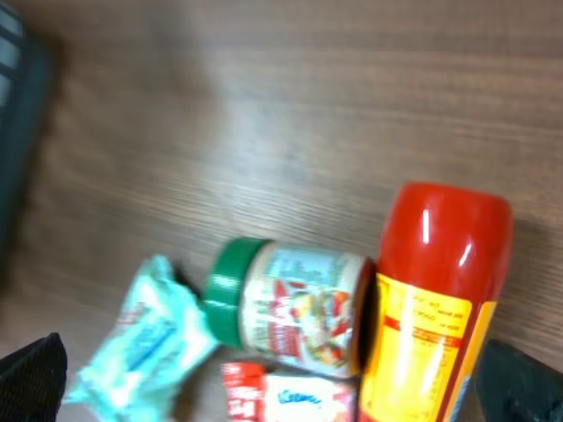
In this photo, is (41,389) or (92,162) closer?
(41,389)

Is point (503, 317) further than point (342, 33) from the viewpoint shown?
No

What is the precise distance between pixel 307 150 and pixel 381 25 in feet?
0.331

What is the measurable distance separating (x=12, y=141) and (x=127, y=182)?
13.2 centimetres

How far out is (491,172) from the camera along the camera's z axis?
254 mm

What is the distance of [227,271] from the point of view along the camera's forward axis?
0.235 metres

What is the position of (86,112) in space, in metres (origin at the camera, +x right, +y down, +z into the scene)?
(-0.184, -0.093, 0.395)

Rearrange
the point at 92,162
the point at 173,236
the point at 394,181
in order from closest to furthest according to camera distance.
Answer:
the point at 394,181 → the point at 173,236 → the point at 92,162

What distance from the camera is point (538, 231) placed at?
23.9 centimetres

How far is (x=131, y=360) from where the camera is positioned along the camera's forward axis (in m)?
0.281

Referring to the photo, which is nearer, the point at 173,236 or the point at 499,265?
the point at 499,265

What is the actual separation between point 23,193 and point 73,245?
92 millimetres

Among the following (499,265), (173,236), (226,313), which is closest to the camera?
(499,265)

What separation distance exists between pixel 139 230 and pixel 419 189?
0.755 ft

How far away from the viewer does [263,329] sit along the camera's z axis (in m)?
0.222

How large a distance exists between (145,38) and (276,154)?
0.181 metres

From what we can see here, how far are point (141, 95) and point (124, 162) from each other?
62mm

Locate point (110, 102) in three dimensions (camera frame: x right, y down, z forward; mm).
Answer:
(-157, -100, 385)

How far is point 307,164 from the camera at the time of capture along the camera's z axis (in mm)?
300

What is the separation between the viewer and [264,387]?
26.8cm

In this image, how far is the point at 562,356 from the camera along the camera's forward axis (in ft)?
0.741

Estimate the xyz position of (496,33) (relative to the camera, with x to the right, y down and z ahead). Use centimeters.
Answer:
(13.4, -11.0, 26.5)

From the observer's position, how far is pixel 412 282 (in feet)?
0.677
